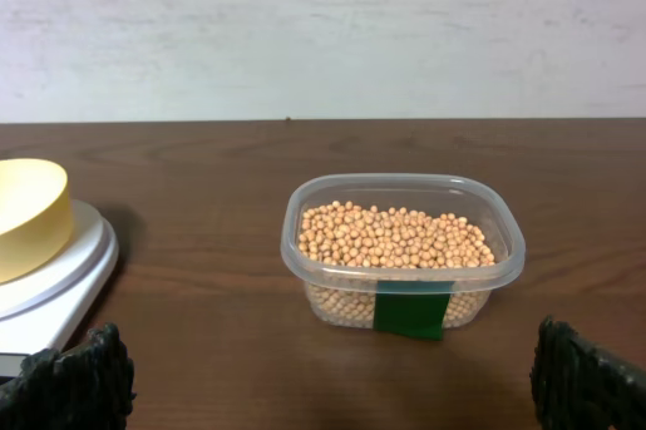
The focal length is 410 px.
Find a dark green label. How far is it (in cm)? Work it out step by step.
Location: (408, 312)
Edges: (376, 304), (444, 311)
Size in pixels = sqrt((444 - 376)^2 + (311 - 304)^2) = 68 px
Physical size: about 4.6 cm
Depth = focal length * physical size / size in pixels = 410 * 4.6 / 68 = 27.7 cm
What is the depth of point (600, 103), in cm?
58.4
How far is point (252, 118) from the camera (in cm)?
60.4
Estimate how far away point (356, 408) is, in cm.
25.2
